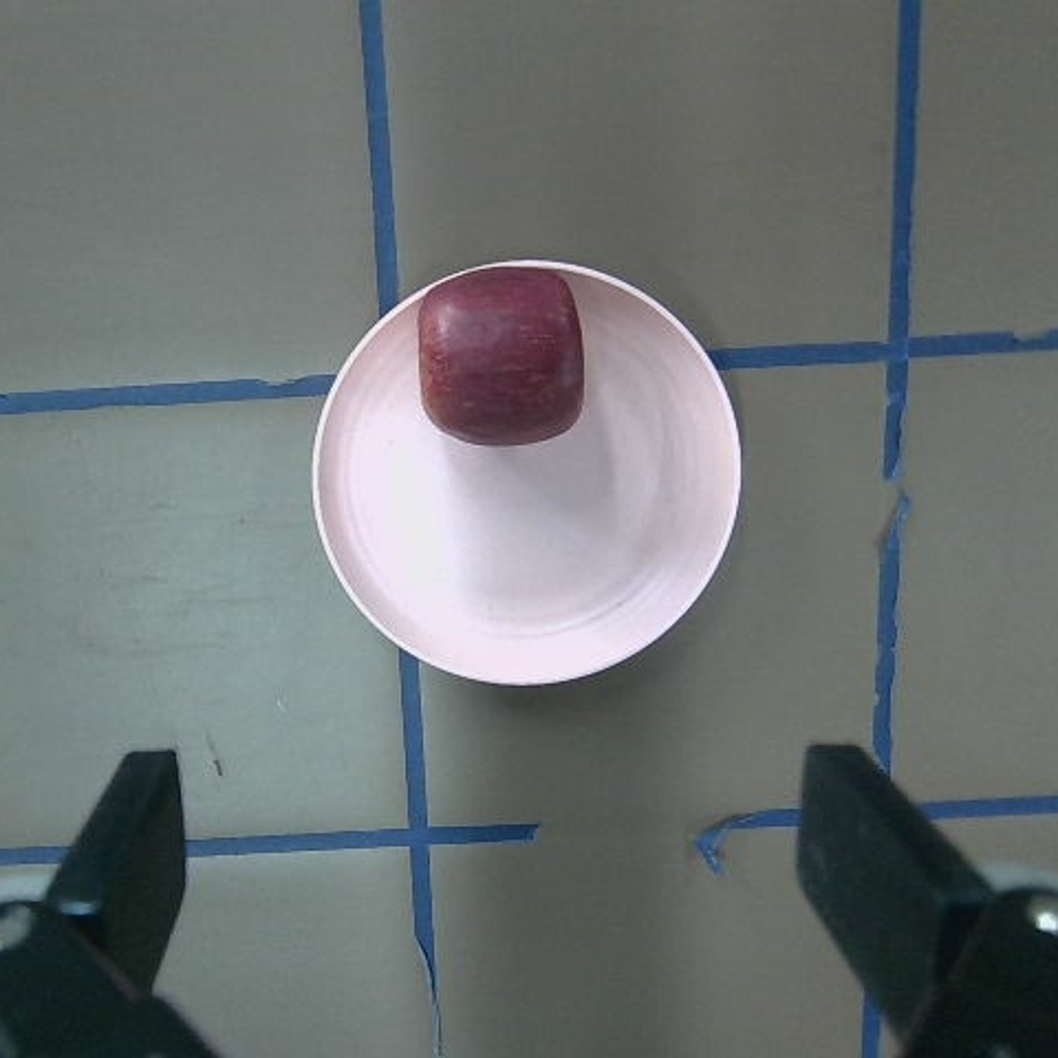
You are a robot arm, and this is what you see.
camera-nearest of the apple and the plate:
The apple.
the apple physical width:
2.6 inches.
